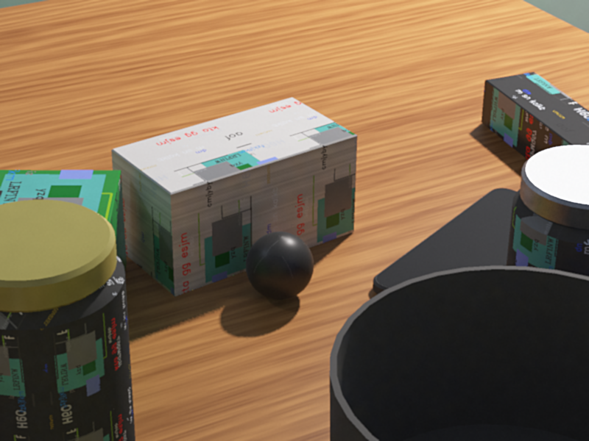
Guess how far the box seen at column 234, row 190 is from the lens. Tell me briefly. The camera is separated from the box seen at column 234, row 190 by 0.780 m.
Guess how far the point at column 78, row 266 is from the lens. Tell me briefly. The camera is separated from the point at column 78, row 266 by 0.535 m.
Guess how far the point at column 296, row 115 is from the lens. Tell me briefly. The camera is separated from the point at column 296, row 115 by 0.845 m.
